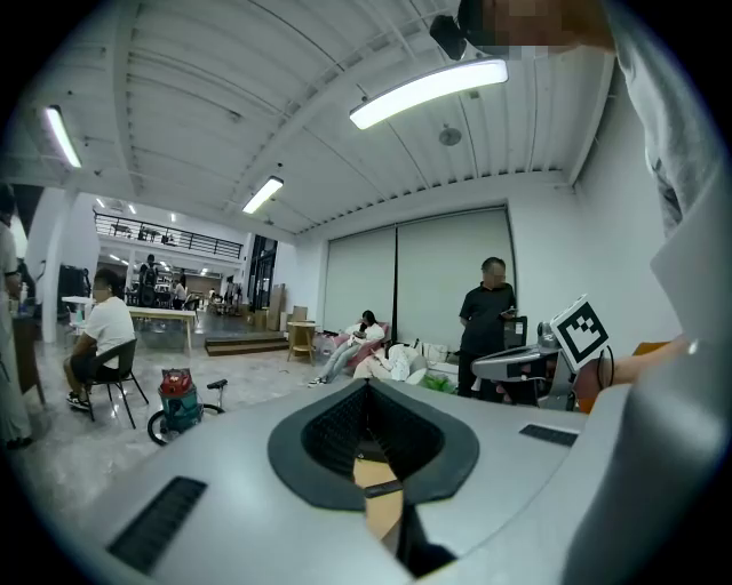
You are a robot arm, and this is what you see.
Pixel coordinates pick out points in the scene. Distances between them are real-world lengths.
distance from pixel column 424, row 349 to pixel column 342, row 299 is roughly 193 centimeters
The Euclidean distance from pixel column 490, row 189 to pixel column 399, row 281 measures 195 centimeters.
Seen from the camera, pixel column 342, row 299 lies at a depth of 357 centimeters.
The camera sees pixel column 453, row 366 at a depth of 204 centimeters.
